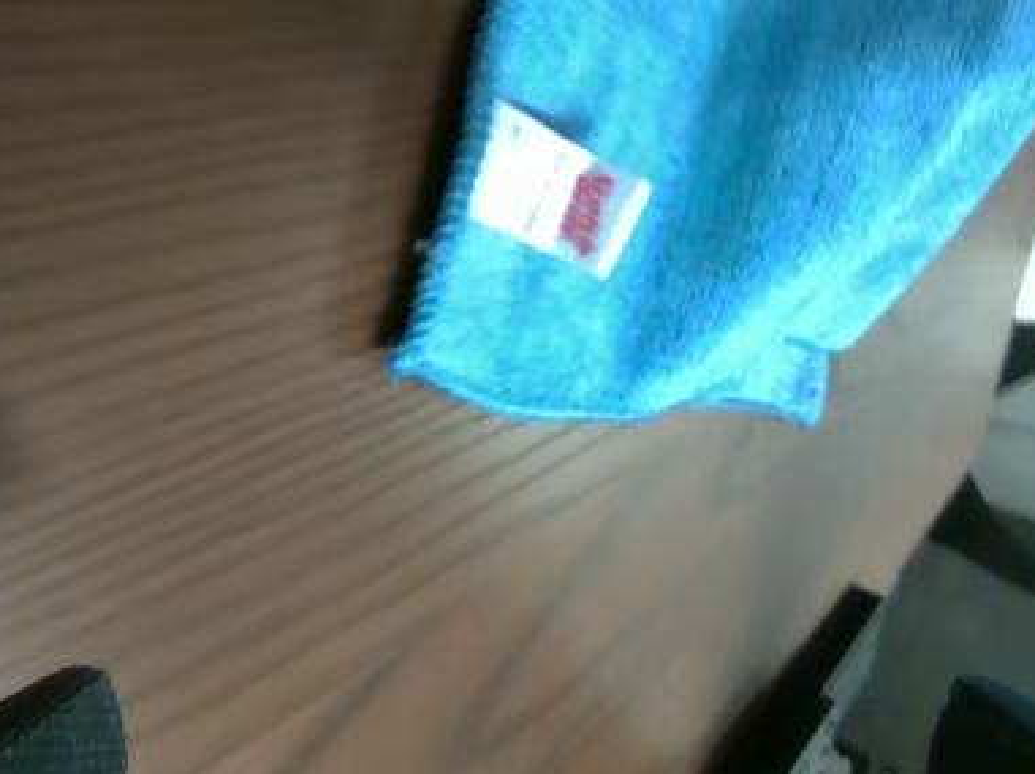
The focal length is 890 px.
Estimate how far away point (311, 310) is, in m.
0.144
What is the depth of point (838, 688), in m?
0.483
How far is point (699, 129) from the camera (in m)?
0.214
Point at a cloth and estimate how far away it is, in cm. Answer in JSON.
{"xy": [802, 63], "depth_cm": 21.1}
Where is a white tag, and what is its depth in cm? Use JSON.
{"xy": [555, 199], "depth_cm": 16.8}
